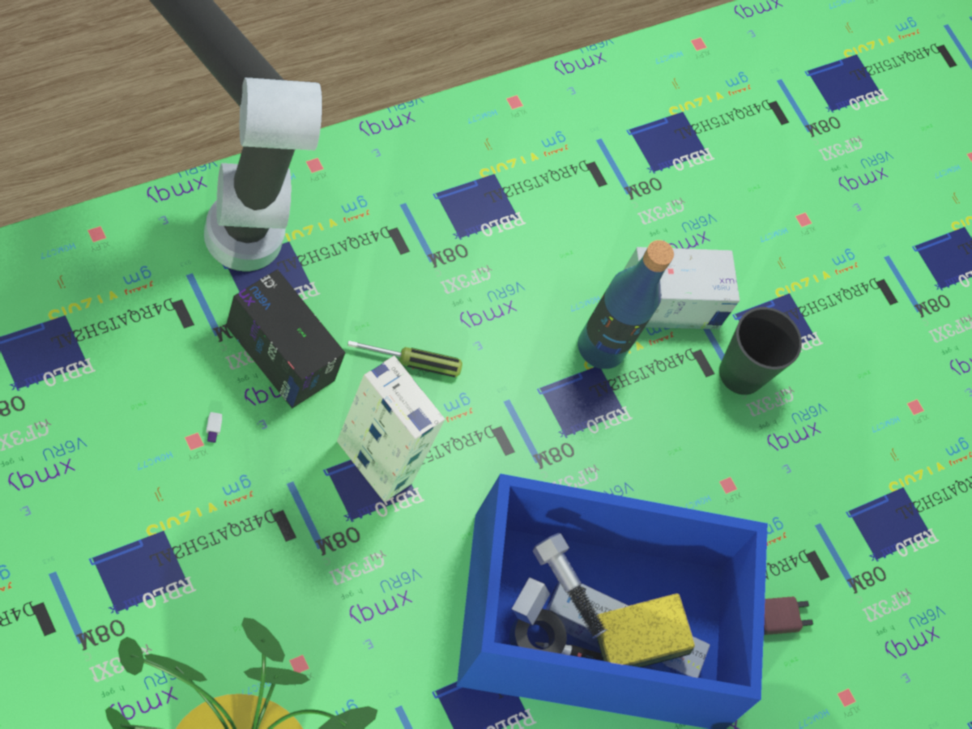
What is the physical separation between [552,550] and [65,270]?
0.634 meters

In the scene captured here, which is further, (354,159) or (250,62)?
(354,159)

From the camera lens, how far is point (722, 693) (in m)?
2.133

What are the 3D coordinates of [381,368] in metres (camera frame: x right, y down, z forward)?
(-0.109, 0.005, 2.142)

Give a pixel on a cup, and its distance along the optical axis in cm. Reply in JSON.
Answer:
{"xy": [759, 350], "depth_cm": 243.9}

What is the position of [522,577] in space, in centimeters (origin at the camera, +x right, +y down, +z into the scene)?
(4.0, 23.5, 226.4)

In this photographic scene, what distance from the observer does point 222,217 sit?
2.260 meters

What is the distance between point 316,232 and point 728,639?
667 mm

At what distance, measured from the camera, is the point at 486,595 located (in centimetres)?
212.4

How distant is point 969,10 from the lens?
2.776 m

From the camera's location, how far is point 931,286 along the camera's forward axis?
2.564 meters

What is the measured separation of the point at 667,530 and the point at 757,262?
433 millimetres

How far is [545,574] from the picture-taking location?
227.2 centimetres

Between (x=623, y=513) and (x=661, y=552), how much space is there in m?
0.112

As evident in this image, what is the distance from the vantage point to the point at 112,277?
231.2 centimetres

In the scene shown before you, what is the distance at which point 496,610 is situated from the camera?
6.934 ft

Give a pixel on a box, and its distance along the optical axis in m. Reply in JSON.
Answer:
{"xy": [390, 428], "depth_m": 2.153}

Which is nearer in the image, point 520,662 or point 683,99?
point 520,662

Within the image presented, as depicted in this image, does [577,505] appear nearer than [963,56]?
Yes
